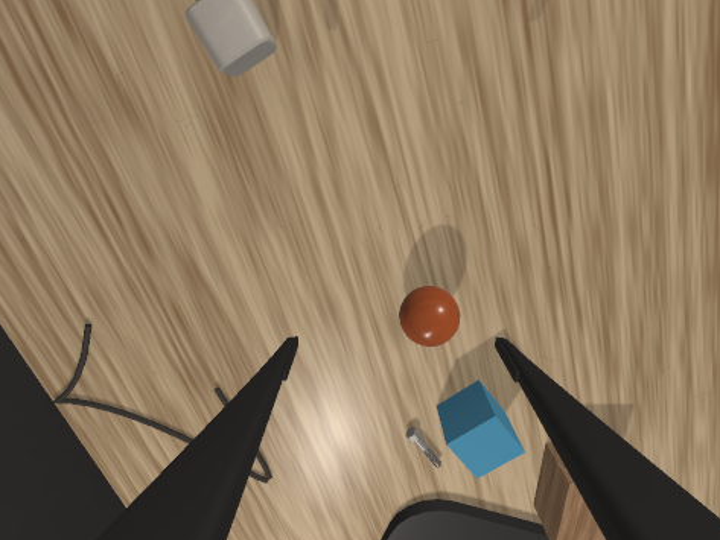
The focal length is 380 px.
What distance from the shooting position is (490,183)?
0.794 feet

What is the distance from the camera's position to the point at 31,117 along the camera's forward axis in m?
0.23

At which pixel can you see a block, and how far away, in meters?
[478, 429], 0.259 meters

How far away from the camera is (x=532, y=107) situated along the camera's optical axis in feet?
0.74

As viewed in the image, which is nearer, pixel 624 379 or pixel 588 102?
pixel 588 102

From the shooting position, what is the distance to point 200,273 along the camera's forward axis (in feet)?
0.87

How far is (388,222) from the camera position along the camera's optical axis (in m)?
0.25

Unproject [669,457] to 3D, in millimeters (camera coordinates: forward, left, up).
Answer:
(316, -257, -156)

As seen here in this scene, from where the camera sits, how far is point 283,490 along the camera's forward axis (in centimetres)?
33.3

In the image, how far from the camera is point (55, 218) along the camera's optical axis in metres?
0.25

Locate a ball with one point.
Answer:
(430, 315)

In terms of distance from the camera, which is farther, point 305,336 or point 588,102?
point 305,336

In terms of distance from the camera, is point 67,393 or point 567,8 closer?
point 567,8

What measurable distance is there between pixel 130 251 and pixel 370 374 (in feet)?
0.62

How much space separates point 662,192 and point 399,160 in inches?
6.73

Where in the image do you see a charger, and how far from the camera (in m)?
[229,26], 0.188 m

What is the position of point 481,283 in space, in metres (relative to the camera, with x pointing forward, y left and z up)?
(0.266, -0.085, -0.010)

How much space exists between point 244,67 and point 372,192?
10.1 centimetres

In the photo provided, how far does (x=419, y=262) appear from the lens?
261 millimetres

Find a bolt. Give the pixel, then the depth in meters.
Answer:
[423,447], 0.306 meters

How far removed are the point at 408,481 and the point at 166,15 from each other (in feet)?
1.23
